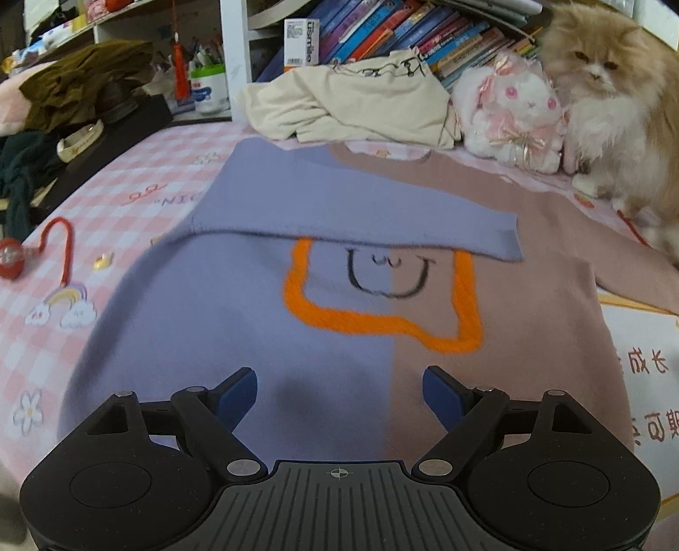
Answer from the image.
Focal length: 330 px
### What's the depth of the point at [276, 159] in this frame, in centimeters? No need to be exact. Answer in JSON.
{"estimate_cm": 33}

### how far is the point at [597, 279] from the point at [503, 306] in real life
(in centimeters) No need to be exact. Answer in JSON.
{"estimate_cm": 13}

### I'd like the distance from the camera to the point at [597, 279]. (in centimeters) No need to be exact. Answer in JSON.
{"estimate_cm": 24}

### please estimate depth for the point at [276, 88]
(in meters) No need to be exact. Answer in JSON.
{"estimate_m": 0.46}

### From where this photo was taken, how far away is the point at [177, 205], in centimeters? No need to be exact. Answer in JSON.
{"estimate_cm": 32}

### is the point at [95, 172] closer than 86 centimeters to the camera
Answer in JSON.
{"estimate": true}

